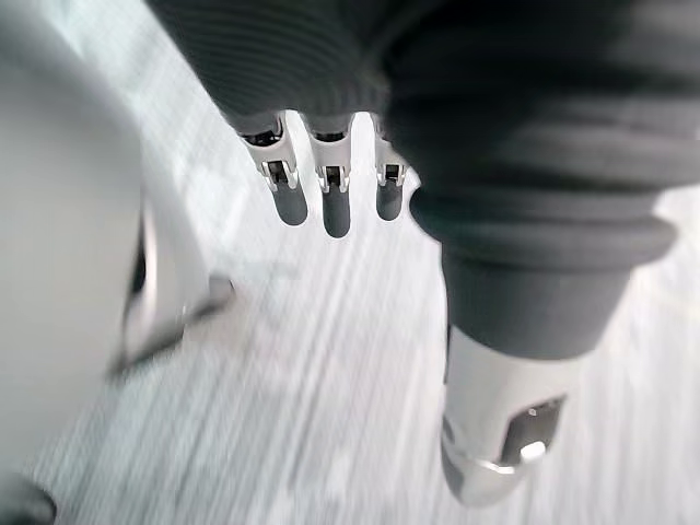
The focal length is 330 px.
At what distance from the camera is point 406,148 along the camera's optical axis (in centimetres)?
6.1

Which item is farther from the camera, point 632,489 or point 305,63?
point 632,489

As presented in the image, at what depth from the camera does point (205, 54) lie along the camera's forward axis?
63 millimetres

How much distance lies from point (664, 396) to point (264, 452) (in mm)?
1138

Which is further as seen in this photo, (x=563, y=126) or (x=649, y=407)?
(x=649, y=407)

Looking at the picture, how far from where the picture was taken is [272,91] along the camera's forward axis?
80mm

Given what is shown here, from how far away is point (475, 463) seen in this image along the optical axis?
98mm

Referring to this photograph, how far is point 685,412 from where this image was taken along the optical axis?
3.283 feet

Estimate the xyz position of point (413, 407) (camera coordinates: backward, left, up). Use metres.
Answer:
(-0.619, -0.102, -0.255)

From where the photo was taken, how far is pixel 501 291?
0.058 metres

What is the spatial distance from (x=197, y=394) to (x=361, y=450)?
0.942 ft

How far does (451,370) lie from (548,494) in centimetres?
91.1

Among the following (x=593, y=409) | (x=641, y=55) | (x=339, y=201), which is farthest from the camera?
(x=593, y=409)

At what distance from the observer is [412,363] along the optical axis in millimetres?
627

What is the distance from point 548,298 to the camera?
5.5 cm

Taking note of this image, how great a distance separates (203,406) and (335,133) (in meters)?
0.494

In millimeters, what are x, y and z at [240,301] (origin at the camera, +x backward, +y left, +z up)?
(-513, 187, -46)

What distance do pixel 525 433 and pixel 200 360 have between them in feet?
1.625

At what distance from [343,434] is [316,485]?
0.279ft

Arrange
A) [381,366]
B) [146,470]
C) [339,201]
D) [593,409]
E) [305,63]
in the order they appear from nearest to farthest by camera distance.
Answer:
1. [305,63]
2. [339,201]
3. [146,470]
4. [381,366]
5. [593,409]

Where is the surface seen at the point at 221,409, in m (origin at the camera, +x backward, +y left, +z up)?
(-0.491, 0.207, -0.206)

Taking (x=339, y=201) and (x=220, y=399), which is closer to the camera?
(x=339, y=201)

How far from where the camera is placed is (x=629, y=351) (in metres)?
0.902
